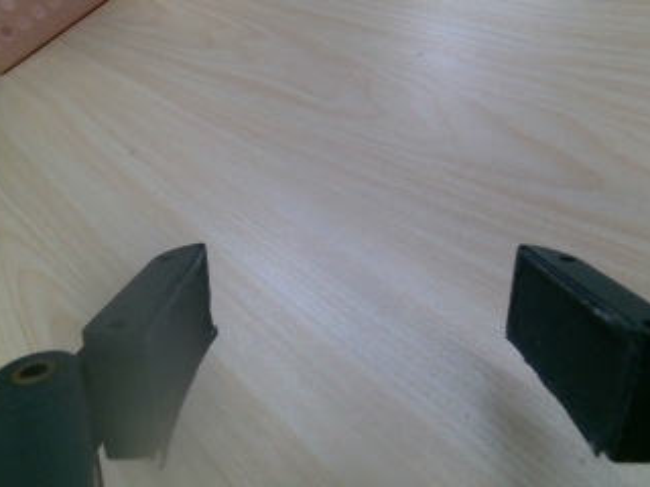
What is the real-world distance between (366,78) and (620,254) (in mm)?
142

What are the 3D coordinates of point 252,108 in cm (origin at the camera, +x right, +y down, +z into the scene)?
(-3.9, -7.3, 23.7)

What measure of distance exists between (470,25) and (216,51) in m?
0.155

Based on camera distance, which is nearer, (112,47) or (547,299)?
(547,299)

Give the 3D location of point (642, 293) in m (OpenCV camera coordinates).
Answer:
(0.096, 0.015, 0.133)

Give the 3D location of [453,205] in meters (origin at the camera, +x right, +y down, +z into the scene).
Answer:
(0.049, -0.014, 0.168)

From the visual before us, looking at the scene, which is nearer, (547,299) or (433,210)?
(547,299)

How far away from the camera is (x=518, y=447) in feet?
0.390

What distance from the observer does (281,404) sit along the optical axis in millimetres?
142

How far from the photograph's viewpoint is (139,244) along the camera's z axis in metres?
0.201

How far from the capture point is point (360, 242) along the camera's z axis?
0.170m

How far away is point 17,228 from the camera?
0.764 feet

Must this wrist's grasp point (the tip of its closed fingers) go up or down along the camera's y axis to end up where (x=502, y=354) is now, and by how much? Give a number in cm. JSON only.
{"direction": "down", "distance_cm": 2.7}

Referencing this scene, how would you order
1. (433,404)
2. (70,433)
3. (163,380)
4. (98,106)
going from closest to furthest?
(70,433) → (163,380) → (433,404) → (98,106)

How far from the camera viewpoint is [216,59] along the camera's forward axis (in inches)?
10.85

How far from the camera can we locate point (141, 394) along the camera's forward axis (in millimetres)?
68

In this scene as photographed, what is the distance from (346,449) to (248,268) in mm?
78

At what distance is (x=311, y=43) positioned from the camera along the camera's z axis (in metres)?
0.257

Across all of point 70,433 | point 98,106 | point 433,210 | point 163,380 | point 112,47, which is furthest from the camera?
point 112,47

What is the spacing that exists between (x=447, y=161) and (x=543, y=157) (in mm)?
35

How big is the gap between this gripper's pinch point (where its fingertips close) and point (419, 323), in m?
0.045

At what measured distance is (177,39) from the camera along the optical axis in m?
0.306

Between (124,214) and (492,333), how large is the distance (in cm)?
17.5

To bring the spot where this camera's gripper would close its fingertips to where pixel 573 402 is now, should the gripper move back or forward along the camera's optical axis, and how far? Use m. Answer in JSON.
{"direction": "back", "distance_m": 0.033}

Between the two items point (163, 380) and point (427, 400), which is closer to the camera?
point (163, 380)

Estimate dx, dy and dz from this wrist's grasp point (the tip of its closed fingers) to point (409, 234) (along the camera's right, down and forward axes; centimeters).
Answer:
(2.4, -1.0, 5.4)

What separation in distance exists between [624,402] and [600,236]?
0.094 meters
